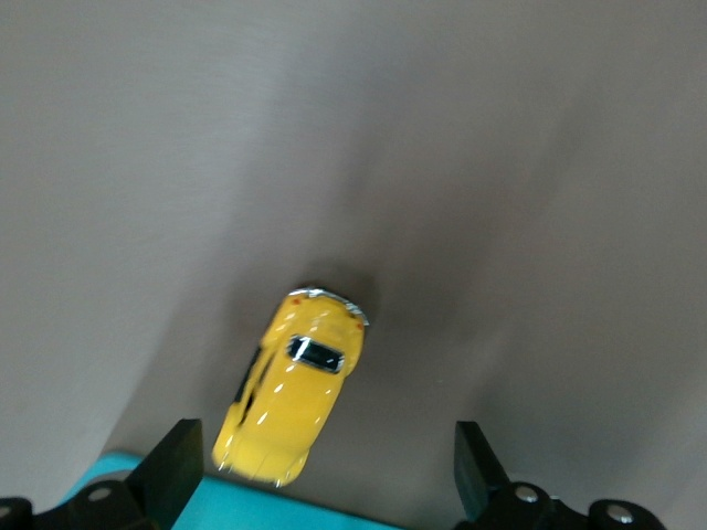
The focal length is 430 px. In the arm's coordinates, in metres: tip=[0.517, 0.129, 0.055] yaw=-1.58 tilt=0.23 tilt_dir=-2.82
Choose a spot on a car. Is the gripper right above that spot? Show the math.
Car: at (293, 388)
Where the gripper would land: (328, 388)
Gap right in the picture ~ -0.016 m
Gap up in the picture ~ 0.002 m
Picture right, in the arm's axes = (cos(yaw), sin(yaw)) = (cos(-1.58), sin(-1.58)) = (-0.009, -1.000)
Picture up, in the arm's axes = (-sin(yaw), cos(yaw)) = (1.000, -0.009)
Move = gap right * picture right + gap up * picture up = -0.016 * (-0.009, -1.000) + 0.002 * (1.000, -0.009) = (0.002, 0.016) m
New position = tip + move = (0.517, 0.129) + (0.002, 0.016) = (0.519, 0.145) m
Distance to move = sqrt(0.002**2 + 0.016**2) = 0.016 m
Lined up (within 0.02 m)? 0.016 < 0.02, so yes
